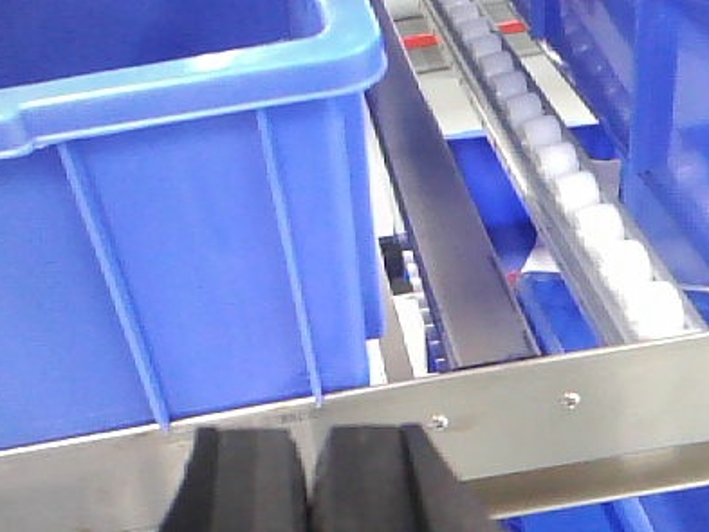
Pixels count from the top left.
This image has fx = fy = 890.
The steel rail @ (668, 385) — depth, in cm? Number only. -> 38.9
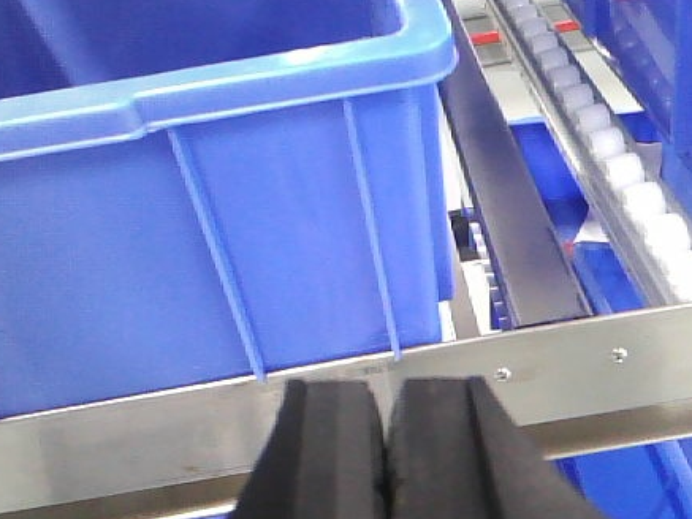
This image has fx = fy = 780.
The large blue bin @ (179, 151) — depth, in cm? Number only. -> 29.4
